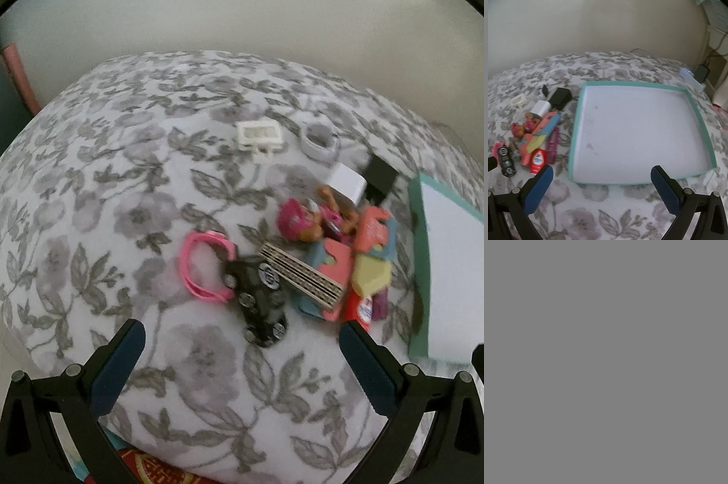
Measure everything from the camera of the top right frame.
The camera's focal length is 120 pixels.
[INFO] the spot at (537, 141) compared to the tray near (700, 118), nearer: the spot at (537, 141)
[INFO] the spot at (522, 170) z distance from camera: 18.3 centimeters
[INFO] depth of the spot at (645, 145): 21.5 centimeters
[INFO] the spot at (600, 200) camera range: 16.0 centimeters
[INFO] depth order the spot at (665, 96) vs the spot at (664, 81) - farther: the spot at (664, 81)
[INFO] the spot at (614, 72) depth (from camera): 36.0 centimeters
